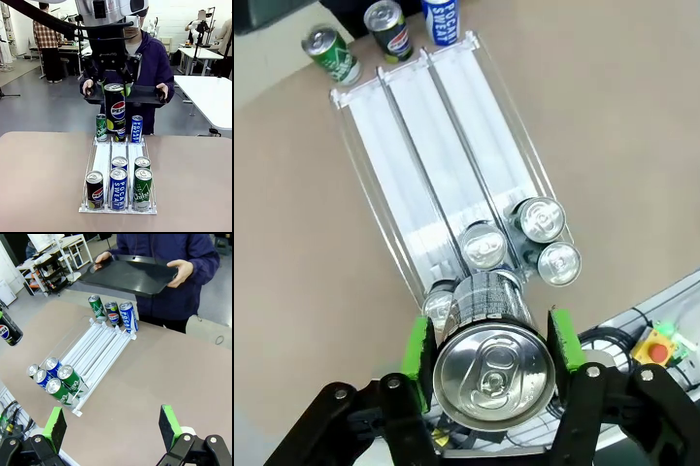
The vector from the rack at (445, 127) to the Pepsi can at (492, 364) has a length of 44.5 cm.
Between the rack at (445, 127) and the Pepsi can at (492, 364), the greater distance from the camera belongs to the rack.
The camera sees the point at (551, 265) at a depth of 38.9 cm.
Taking depth into account, the point at (551, 265) and the point at (580, 353) are 28.1 cm apart.
Measured point to point, the point at (574, 378) and the point at (560, 112) are 49.4 cm apart.
